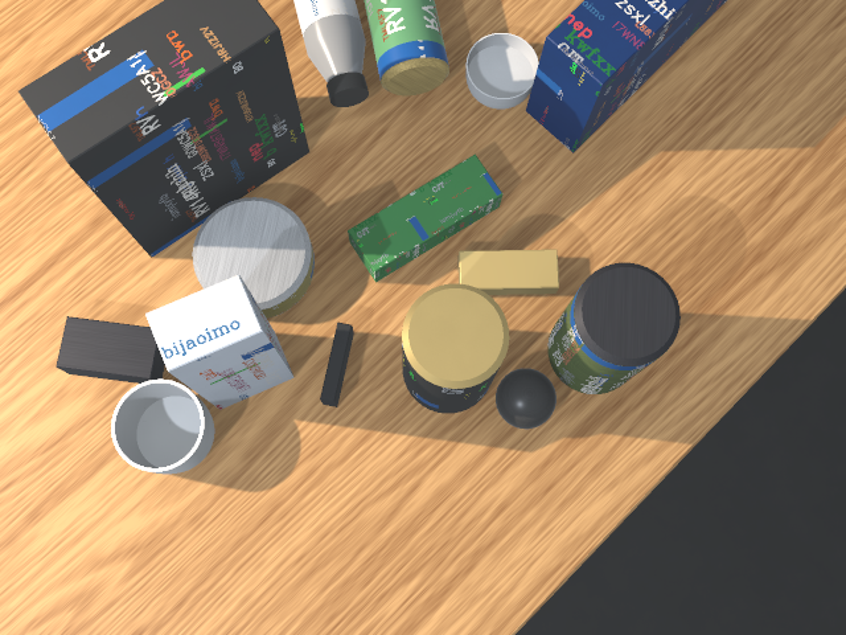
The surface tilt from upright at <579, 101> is 0 degrees.
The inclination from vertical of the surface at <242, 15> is 90 degrees.
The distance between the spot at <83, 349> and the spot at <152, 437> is 3.1 in.
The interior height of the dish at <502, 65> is 0.6 in.
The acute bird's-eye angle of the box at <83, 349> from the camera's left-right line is 7 degrees.
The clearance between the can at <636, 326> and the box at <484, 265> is 0.7 in.
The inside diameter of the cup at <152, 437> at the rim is 2.3 in.
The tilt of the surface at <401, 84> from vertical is 0 degrees.
